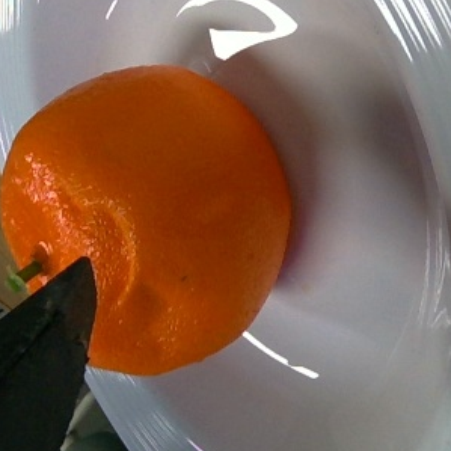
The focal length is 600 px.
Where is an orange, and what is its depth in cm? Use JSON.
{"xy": [145, 172], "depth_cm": 12.1}
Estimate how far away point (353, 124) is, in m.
0.13
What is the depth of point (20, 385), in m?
0.08
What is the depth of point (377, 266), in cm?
13.6
